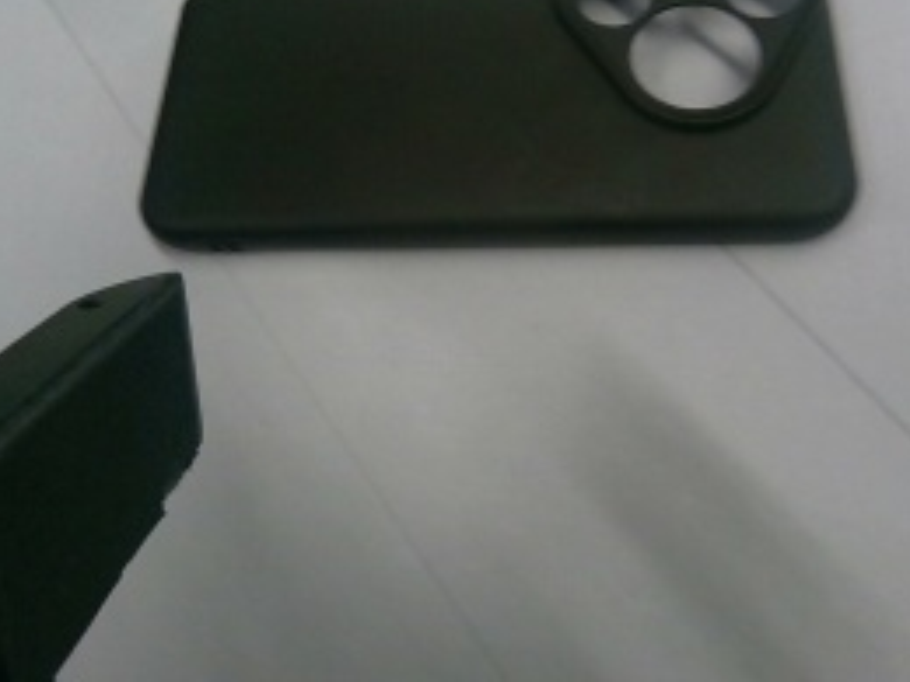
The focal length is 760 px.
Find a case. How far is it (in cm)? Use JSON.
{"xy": [456, 106], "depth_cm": 17.9}
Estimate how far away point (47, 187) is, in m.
0.197
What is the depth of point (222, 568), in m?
0.158
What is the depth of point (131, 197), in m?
0.193
